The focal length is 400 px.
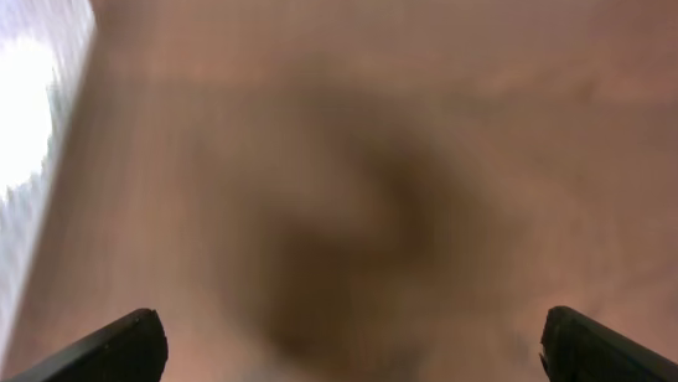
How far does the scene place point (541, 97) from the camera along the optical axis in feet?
1.050

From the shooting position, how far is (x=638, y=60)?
1.168ft

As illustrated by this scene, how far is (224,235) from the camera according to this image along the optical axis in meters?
0.239

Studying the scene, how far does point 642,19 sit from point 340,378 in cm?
43.0

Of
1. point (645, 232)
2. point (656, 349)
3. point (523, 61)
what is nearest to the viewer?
point (656, 349)

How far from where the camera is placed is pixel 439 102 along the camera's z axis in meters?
0.303

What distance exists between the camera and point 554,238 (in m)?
0.268

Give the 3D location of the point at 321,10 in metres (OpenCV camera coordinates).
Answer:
(-0.014, -0.147, 0.327)

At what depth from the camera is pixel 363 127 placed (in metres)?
0.285

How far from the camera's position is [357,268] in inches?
9.50

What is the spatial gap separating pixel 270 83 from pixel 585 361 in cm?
25.8

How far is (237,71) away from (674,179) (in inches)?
13.47

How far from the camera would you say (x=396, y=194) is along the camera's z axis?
265mm

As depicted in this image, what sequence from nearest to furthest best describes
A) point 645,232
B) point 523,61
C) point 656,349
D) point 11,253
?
1. point 11,253
2. point 656,349
3. point 645,232
4. point 523,61

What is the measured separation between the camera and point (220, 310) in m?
0.221

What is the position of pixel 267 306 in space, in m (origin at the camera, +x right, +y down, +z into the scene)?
(-0.040, 0.065, 0.225)

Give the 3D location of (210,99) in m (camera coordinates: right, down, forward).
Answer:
(-0.088, -0.063, 0.277)

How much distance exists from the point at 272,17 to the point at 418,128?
14.5 cm

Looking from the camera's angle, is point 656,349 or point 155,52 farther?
point 155,52

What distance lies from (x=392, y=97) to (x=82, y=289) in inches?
9.11

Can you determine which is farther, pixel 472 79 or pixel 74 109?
pixel 472 79

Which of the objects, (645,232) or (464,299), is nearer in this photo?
(464,299)

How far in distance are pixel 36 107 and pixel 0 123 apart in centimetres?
3.3
